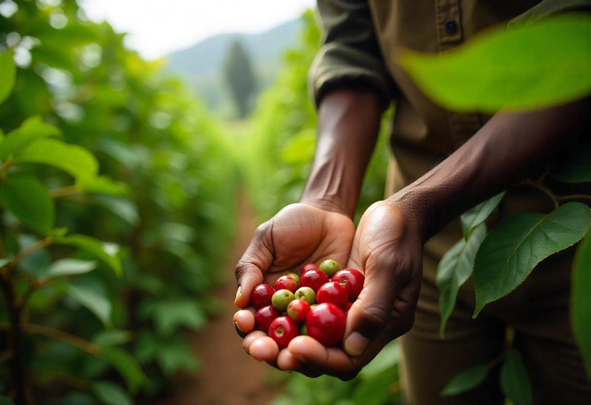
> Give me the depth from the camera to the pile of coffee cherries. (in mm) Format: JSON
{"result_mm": 419}
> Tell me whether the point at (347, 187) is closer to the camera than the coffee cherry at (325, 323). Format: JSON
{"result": false}
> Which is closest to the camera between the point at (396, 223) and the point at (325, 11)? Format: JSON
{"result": "point at (396, 223)"}
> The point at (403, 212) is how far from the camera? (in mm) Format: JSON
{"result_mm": 369}
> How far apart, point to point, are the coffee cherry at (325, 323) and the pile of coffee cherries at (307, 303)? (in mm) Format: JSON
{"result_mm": 48}
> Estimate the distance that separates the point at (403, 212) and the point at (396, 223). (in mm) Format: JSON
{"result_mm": 10}
